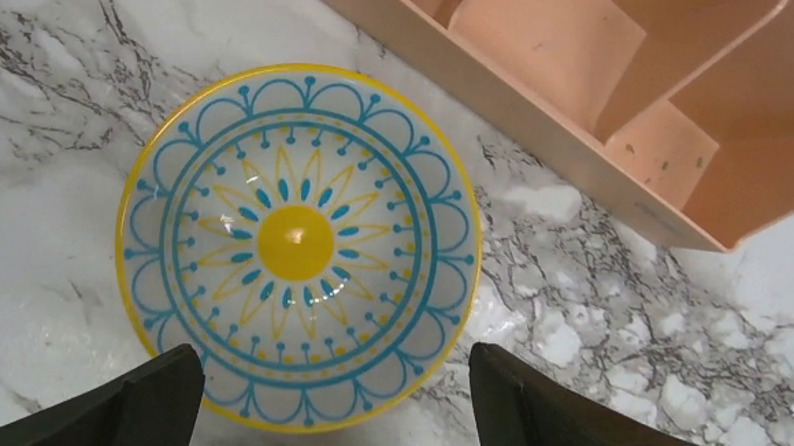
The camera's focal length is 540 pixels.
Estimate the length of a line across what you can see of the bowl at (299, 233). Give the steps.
Actual size ≈ 12.1 cm
Edges: (166, 123), (434, 365)
Size in pixels = √((434 - 166)² + (365 - 123)²) = 361 px
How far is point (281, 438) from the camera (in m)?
0.244
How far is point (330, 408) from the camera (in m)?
0.195
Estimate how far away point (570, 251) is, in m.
0.264
